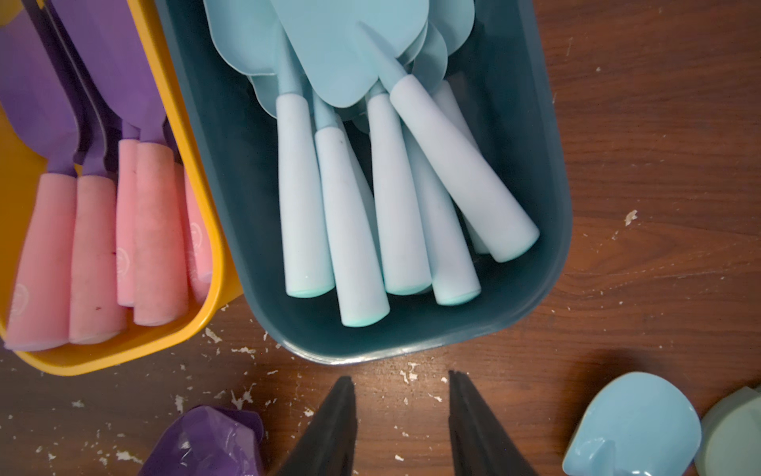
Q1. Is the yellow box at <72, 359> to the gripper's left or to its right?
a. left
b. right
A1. a. left

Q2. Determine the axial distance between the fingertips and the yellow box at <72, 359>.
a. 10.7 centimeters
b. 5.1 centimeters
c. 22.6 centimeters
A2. b. 5.1 centimeters

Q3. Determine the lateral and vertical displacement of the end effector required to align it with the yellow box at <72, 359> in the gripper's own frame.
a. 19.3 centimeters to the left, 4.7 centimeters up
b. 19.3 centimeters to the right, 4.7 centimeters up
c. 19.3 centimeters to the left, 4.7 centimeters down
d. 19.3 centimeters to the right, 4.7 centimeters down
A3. c. 19.3 centimeters to the left, 4.7 centimeters down

